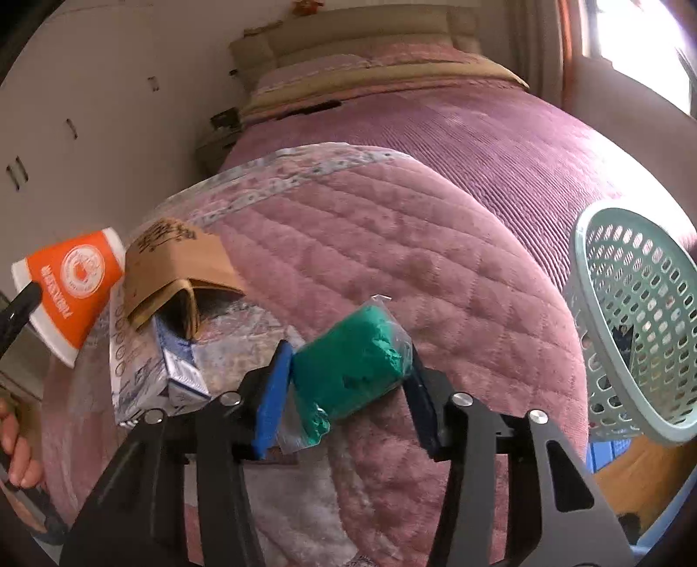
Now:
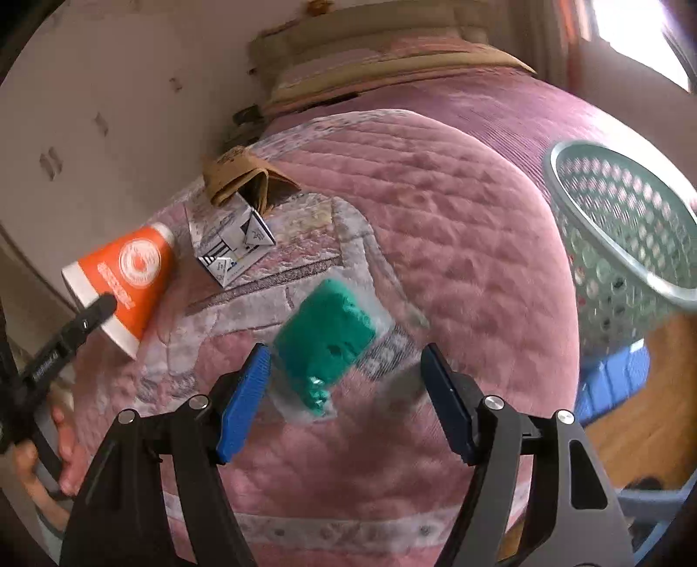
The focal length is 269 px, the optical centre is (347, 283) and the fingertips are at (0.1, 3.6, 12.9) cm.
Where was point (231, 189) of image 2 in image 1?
[148, 310]
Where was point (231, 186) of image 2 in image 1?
[148, 304]
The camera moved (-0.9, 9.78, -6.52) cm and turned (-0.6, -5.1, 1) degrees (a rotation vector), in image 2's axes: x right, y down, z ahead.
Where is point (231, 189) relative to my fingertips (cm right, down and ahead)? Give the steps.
In image 1: (148, 310)
Lens distortion: too large to triangulate
Depth ≈ 20.3 cm
Right of the camera ≈ -9.9 cm
Down from the camera ≈ -8.0 cm
Offset = (right, down, depth) − fingertips = (-9.9, -8.0, 20.3) − (0.1, 3.6, 12.9) = (-10.0, -11.6, 7.4) cm
Between the fingers? no
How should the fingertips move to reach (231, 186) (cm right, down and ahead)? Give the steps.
In image 1: (148, 304)
Lens distortion: too large to triangulate
Depth ≈ 20.5 cm
Right of the camera ≈ -10.0 cm
Down from the camera ≈ -8.4 cm
Offset = (right, down, depth) − fingertips = (-10.0, -8.4, 20.5) − (0.1, 3.6, 12.9) = (-10.1, -12.0, 7.6) cm
Between the fingers? no
